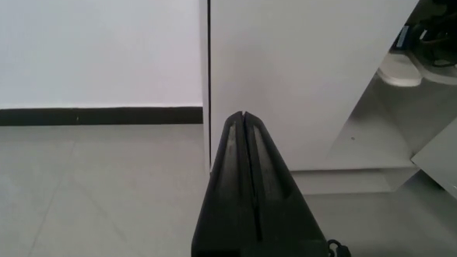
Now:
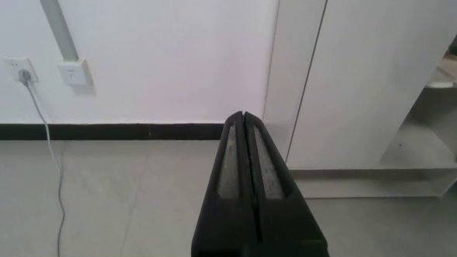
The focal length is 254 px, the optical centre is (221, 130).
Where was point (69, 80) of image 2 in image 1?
out of view
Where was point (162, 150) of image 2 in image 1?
[90, 138]
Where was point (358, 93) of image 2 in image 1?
[279, 91]
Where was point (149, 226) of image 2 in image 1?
[62, 229]
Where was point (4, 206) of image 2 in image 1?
out of view
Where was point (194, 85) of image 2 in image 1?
[114, 64]
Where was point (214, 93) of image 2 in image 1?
[140, 73]
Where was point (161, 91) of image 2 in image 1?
[76, 71]
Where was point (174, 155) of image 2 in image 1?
[102, 144]
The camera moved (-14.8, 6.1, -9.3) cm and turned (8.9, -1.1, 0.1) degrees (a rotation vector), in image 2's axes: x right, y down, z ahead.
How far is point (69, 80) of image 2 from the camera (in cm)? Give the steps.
Match in image 1: out of view, so can't triangulate
Depth ~ 60.7 cm
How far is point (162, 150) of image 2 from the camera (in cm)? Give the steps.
Match in image 1: (90, 138)
Lens distortion: small
Without the rotation = (90, 138) rotated by (-8.9, 1.1, -0.1) degrees = (94, 178)
Parallax in x = 94 - 162 = -68 px
Pixels from centre = 94 - 221 = -127 px
Depth = (focal length * move right - pixels from centre * move ahead) / parallax = (254 * (-14.8) - (-127) * (-9.3)) / (-68) = (-3759.2 - 1181.1) / (-68) = -4940.3 / (-68) = 72.7 cm
